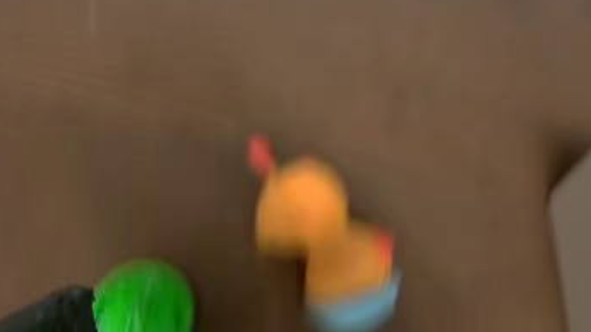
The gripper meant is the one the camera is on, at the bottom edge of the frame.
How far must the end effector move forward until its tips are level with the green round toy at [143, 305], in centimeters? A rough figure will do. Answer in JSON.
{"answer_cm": 14}
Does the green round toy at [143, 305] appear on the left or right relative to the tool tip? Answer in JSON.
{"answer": "left"}
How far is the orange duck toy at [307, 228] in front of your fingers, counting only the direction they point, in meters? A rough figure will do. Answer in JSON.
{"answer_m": 0.18}
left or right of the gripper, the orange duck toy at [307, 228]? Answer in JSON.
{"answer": "left"}
